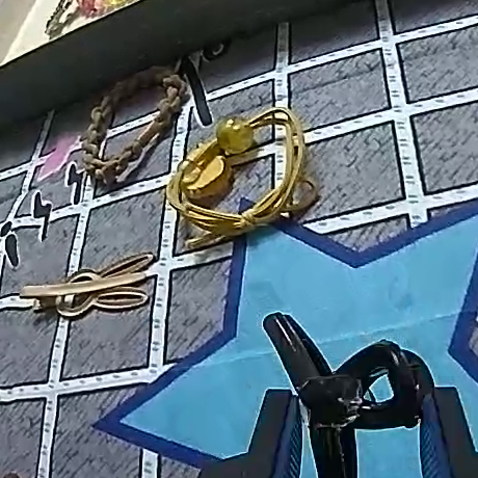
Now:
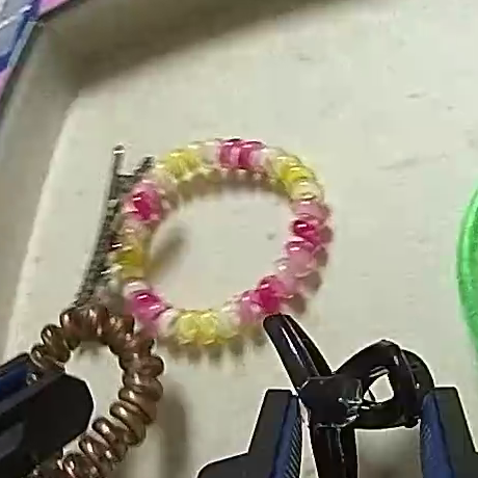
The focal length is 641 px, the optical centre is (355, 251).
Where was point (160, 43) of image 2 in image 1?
out of view
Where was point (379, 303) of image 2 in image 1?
out of view
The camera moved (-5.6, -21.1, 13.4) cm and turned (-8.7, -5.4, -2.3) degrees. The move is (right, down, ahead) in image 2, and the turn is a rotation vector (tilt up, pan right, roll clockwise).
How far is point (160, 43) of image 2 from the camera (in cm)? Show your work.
Same point in image 1: out of view, so can't triangulate
Depth by eye ≈ 23.6 cm
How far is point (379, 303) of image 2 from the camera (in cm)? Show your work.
Same point in image 1: out of view, so can't triangulate
Depth by eye ≈ 15.6 cm
